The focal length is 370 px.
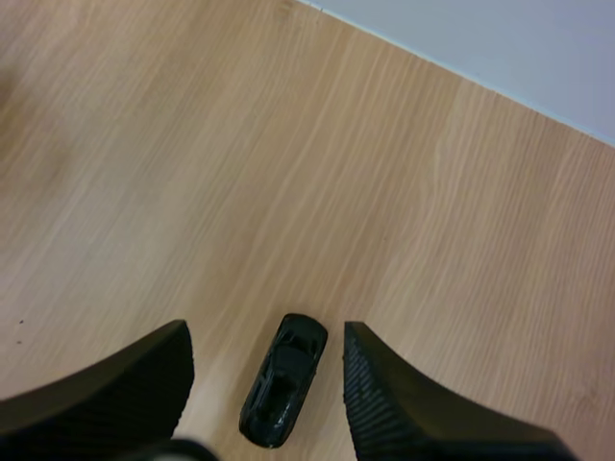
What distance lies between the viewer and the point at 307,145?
237mm

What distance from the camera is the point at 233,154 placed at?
9.11 inches

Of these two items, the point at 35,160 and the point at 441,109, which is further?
the point at 441,109

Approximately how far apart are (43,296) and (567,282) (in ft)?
1.030

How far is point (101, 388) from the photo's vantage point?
0.076 meters

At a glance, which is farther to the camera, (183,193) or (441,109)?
(441,109)

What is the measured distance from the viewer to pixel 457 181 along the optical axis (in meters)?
0.241

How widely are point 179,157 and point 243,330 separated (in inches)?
4.39

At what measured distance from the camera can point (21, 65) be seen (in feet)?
0.753

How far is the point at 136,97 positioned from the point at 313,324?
0.177 m

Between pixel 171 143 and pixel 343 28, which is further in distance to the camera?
pixel 343 28

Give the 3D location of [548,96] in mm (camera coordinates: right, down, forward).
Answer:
(156, -91, 242)

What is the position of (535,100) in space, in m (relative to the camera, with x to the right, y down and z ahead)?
(0.153, -0.091, 0.249)

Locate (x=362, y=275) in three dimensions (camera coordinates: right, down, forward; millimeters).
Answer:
(32, 25, 224)

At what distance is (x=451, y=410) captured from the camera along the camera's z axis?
67mm

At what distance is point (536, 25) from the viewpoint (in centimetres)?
20.2

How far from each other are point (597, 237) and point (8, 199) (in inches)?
14.42

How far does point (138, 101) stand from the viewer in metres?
0.232

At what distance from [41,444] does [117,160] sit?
0.641ft

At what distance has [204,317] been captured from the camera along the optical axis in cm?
21.1

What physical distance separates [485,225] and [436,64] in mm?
116
